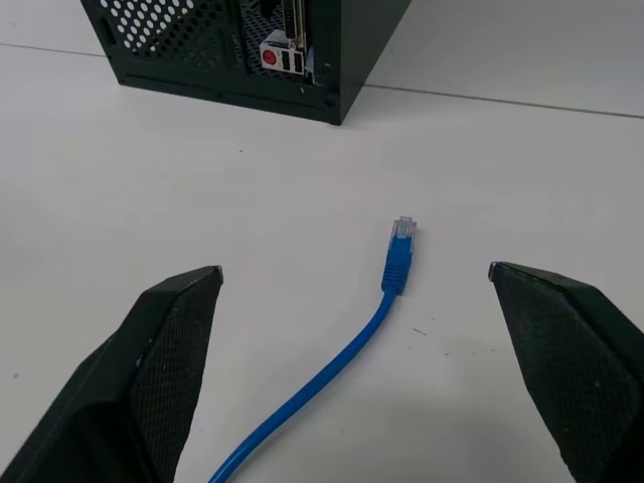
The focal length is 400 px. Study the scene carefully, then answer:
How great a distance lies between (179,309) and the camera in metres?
0.074

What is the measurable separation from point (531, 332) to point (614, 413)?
0.081ft

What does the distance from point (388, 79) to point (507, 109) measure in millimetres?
87

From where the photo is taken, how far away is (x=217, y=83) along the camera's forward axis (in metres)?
0.287

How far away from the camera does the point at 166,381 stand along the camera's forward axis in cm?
6.8

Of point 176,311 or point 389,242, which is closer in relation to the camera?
point 176,311

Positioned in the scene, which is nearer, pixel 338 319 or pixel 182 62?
pixel 338 319

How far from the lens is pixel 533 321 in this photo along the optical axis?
8.3 cm

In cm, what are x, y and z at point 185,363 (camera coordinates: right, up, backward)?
(-2.5, -2.4, -7.6)

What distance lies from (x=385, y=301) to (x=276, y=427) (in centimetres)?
6.7

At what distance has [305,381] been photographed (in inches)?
6.16

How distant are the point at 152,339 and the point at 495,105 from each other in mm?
279

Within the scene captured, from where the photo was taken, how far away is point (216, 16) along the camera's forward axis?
0.249 m

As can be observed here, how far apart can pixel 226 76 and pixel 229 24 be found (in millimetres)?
38

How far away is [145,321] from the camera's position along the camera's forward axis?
0.068 meters

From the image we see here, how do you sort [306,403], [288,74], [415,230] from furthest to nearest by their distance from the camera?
[288,74] > [415,230] > [306,403]

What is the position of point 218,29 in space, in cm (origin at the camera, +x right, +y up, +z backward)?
(-6.4, 13.8, -25.5)

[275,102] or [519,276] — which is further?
[275,102]

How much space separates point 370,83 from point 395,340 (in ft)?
0.680

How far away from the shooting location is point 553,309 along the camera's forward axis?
0.076 metres

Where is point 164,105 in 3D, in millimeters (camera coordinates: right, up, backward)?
(-116, 103, -298)

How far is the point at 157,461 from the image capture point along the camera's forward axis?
6.4cm

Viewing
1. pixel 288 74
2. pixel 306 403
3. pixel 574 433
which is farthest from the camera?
pixel 288 74
